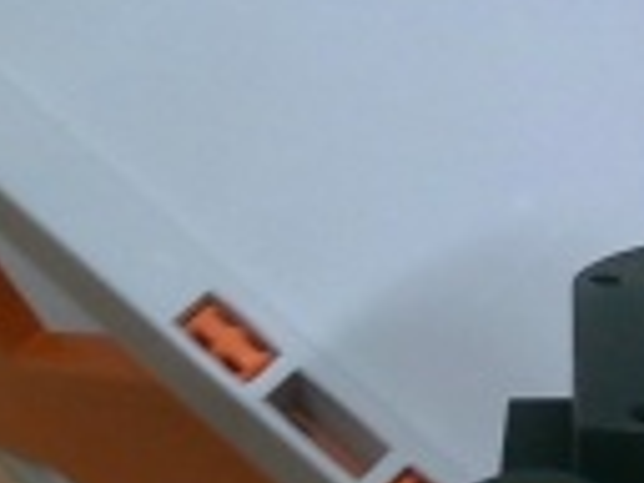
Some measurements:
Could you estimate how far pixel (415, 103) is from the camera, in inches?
5.2 inches.
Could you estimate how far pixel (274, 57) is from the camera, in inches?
5.3 inches.
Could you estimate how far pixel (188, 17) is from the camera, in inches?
5.3 inches.
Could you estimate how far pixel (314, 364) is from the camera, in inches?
4.4 inches.
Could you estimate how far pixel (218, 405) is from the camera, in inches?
4.5 inches.
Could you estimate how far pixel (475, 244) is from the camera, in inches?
4.8 inches.
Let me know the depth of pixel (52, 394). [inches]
6.9 inches.
